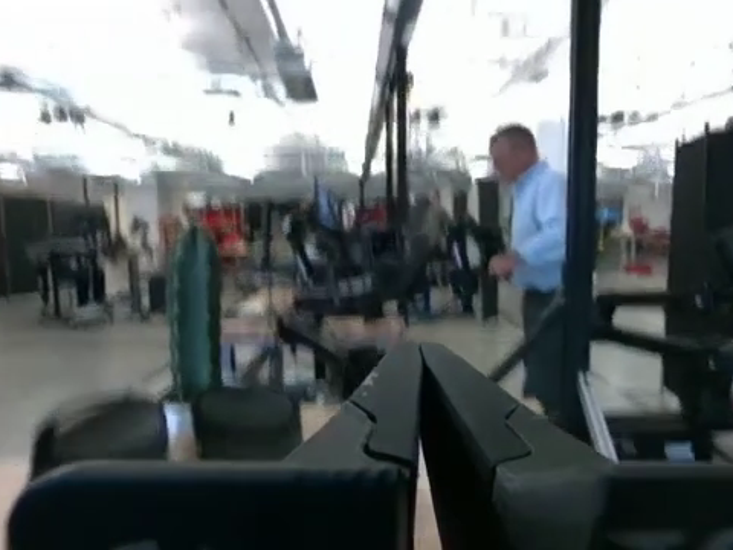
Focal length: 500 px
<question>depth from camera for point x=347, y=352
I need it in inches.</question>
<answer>35.2</answer>
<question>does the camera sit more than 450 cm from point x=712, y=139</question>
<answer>No.</answer>
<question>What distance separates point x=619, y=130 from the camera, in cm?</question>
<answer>377.0</answer>
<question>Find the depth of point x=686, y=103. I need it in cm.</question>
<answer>366.1</answer>
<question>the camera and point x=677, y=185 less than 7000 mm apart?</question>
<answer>Yes.</answer>
